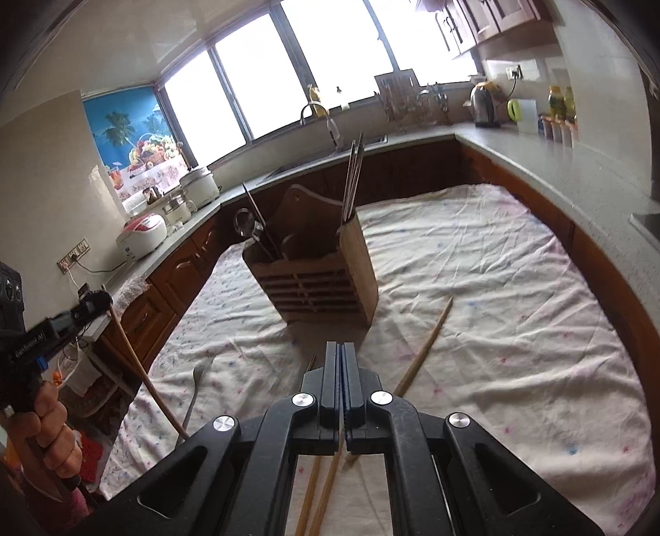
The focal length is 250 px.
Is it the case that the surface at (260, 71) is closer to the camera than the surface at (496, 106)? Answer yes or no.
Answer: No.
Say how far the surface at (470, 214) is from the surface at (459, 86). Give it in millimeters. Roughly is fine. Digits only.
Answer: 1453
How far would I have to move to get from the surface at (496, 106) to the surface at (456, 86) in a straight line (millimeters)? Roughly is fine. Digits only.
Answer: 379
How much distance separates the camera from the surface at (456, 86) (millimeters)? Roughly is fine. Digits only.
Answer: 1150
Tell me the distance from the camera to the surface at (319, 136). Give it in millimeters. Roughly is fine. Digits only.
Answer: 1612
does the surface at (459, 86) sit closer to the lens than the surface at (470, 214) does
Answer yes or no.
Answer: No.
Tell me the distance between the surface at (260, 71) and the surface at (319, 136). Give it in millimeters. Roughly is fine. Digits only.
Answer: 841
